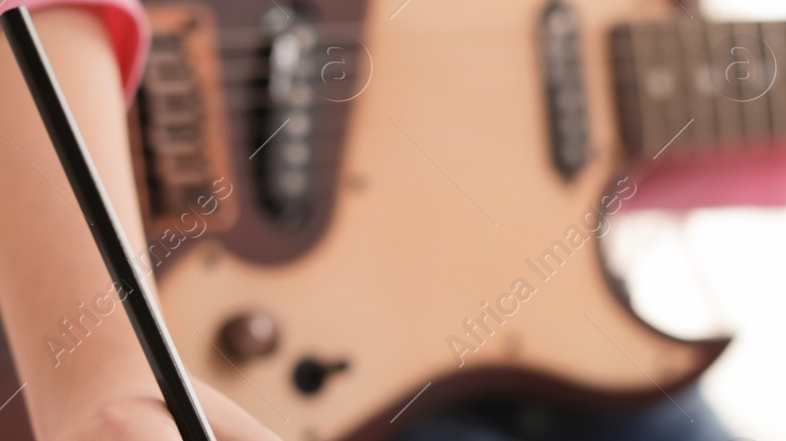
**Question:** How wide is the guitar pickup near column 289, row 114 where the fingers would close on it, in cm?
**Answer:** 2.0 centimetres.

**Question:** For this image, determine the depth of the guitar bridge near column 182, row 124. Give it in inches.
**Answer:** 17.5 inches.

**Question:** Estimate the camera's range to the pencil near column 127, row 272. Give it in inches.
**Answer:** 10.9 inches.

